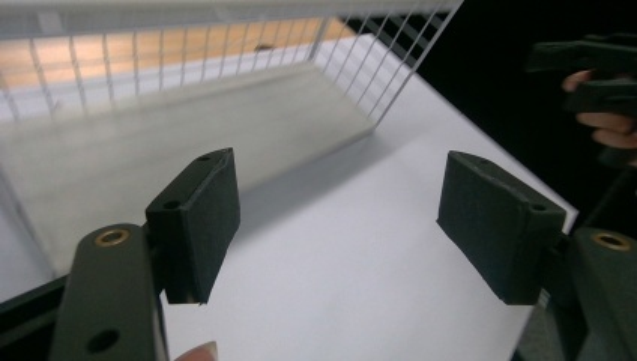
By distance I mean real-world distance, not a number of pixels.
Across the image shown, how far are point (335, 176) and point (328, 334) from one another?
7.09 inches

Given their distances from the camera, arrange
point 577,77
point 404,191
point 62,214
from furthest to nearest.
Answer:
point 404,191, point 577,77, point 62,214

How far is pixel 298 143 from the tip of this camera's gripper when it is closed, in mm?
282

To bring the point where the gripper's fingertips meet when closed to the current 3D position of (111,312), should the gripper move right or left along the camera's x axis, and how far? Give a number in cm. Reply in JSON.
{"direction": "left", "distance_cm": 3.8}

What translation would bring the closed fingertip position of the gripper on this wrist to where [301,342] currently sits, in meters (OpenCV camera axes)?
(-0.019, 0.138, 0.161)

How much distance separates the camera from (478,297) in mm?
365

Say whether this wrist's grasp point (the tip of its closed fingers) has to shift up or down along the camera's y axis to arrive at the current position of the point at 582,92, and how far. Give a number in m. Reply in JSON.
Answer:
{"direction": "up", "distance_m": 0.061}

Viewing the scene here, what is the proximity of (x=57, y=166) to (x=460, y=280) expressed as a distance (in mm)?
409

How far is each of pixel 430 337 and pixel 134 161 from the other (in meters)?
0.32

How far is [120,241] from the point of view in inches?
2.71

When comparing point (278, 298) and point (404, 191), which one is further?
point (404, 191)

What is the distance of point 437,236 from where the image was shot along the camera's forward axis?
15.67 inches

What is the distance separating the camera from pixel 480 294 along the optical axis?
0.37m

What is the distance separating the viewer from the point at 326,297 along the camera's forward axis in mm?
301

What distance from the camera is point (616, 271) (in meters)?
0.06

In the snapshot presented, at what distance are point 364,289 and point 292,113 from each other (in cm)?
22.7

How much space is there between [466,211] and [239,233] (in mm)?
243

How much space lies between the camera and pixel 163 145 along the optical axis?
315 millimetres

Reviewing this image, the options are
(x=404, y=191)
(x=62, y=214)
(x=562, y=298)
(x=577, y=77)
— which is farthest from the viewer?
(x=404, y=191)

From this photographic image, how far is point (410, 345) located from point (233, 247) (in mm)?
187

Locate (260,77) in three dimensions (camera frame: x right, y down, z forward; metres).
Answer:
(-0.077, -0.137, 0.433)

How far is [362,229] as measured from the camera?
0.36 meters

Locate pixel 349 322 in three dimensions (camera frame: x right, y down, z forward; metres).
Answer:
(0.028, 0.127, 0.293)

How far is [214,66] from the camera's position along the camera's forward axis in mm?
411

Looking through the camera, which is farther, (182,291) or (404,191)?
(404,191)

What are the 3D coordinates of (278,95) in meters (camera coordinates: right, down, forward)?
(-0.052, -0.111, 0.425)

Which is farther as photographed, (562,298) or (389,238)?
(389,238)
